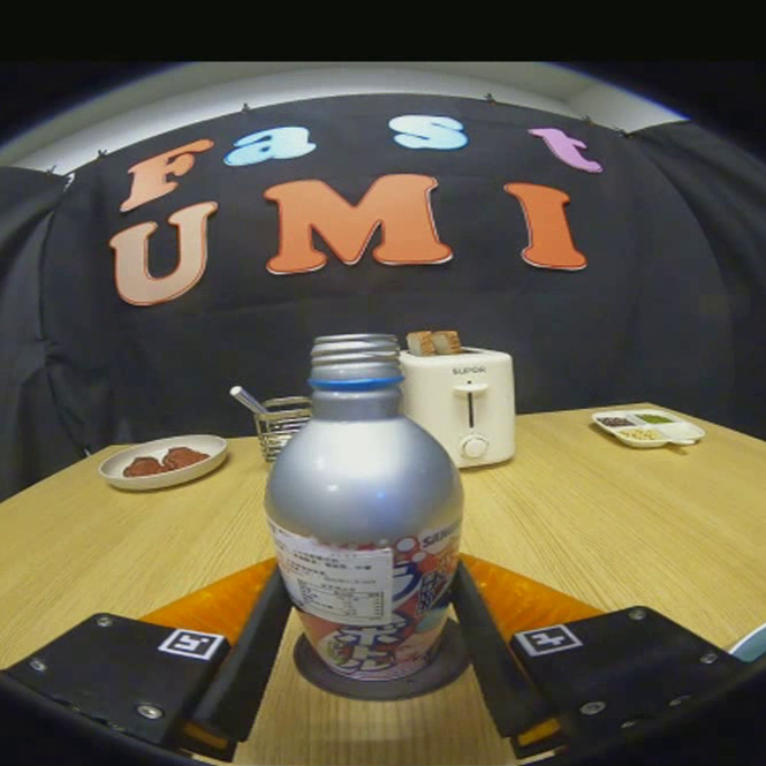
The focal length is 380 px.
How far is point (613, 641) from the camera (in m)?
0.059
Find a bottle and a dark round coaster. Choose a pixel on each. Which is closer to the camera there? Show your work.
Bottle: at (366, 479), depth ≈ 9.6 cm
Dark round coaster: at (392, 692), depth ≈ 12.4 cm
Comparison: 9.6 < 12.4
Answer: bottle
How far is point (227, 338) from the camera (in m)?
0.691
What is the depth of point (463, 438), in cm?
36.0
